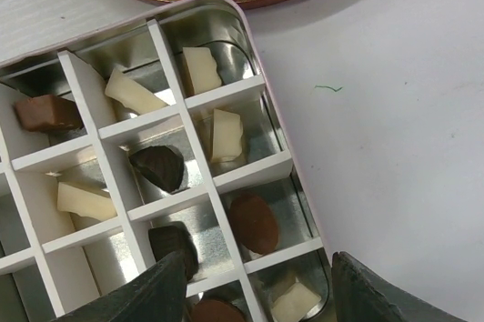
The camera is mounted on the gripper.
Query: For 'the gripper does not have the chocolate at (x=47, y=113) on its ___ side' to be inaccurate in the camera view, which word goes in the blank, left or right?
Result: left
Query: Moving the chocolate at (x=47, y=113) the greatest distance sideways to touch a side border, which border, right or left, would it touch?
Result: right
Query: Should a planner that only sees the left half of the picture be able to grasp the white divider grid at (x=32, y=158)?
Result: yes
